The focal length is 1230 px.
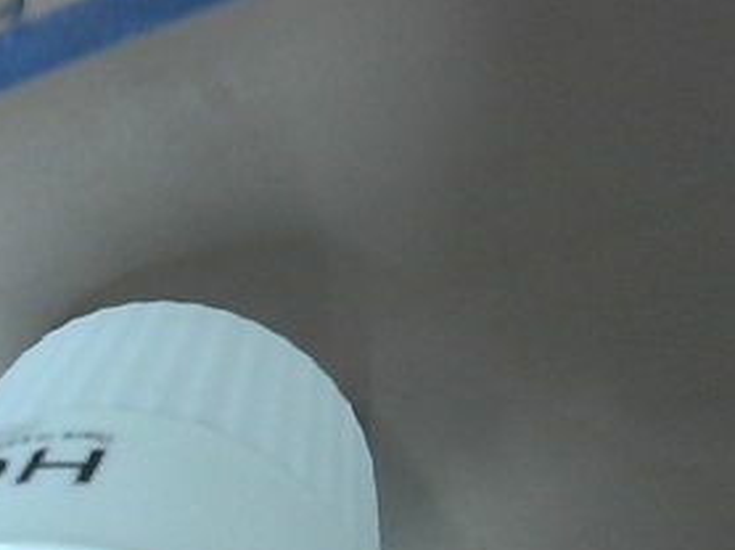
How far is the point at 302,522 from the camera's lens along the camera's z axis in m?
0.16

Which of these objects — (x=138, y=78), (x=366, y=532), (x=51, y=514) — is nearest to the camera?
(x=51, y=514)

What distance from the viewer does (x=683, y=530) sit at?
0.25 metres

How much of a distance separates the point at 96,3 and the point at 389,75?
5.6 cm

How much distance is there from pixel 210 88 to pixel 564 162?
0.07m

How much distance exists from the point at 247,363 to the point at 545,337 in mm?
69

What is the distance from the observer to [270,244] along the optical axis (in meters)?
0.24

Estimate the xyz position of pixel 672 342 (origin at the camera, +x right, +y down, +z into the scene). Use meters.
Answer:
(0.059, 0.013, 0.244)

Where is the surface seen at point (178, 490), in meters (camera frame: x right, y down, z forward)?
(-0.023, 0.026, 0.146)

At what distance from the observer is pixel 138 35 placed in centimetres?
23.0

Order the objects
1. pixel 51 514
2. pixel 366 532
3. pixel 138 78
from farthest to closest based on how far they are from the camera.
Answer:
1. pixel 138 78
2. pixel 366 532
3. pixel 51 514

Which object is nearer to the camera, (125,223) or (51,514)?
(51,514)

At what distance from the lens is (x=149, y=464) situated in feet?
0.49

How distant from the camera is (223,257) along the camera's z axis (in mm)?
238

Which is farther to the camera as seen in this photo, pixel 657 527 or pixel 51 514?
pixel 657 527

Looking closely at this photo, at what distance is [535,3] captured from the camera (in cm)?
23.1

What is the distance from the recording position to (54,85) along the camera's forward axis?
23.1 cm

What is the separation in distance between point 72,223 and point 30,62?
0.101 feet

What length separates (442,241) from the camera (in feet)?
0.78

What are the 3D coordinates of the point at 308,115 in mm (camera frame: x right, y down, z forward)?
(-11, -30, 234)

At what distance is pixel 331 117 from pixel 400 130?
1.3 cm

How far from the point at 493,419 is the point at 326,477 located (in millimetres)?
72
